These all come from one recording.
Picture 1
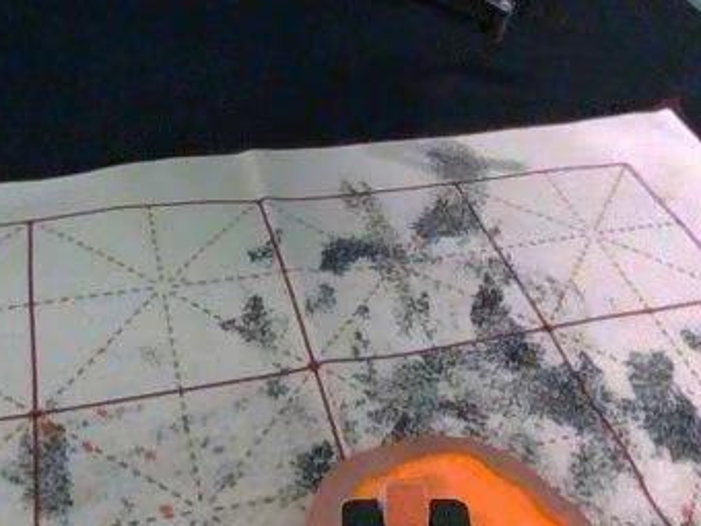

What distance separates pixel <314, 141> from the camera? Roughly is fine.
~41 centimeters.
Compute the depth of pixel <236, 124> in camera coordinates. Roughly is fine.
~42 centimeters.
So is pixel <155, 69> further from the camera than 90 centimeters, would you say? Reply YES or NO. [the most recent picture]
NO.
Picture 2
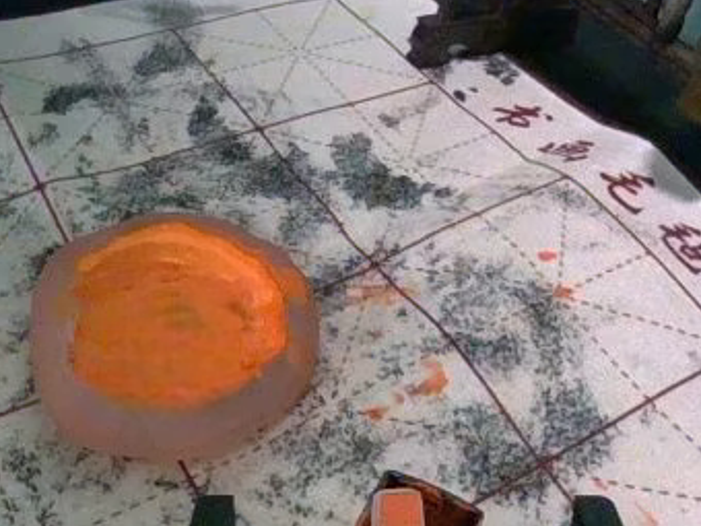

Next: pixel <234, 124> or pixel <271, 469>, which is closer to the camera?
Pixel <271, 469>.
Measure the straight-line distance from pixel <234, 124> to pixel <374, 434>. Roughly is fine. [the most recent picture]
~18 centimeters.
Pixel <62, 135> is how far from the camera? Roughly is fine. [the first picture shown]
~40 centimeters.
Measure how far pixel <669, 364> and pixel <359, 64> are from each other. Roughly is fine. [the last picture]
~22 centimeters.
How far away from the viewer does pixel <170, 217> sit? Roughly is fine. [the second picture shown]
~30 centimeters.
